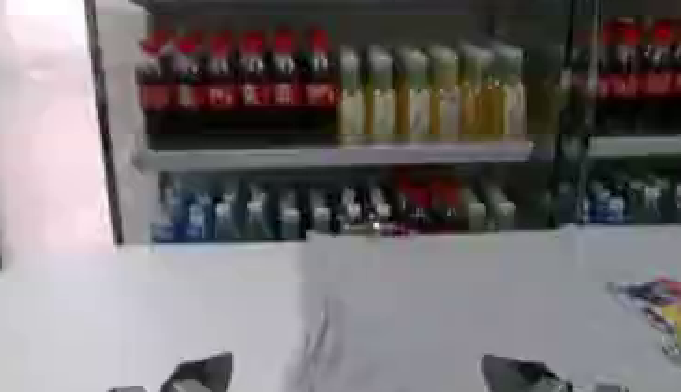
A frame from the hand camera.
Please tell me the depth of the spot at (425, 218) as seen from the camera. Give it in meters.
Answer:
1.413 meters
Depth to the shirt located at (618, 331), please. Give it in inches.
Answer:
17.9 inches
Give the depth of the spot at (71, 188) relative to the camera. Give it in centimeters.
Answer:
199.1 centimeters
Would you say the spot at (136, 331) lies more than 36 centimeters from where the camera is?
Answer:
yes
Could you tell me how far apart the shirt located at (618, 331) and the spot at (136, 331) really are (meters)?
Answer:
0.361 meters
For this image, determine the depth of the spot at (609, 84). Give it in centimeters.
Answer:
138.9 centimeters
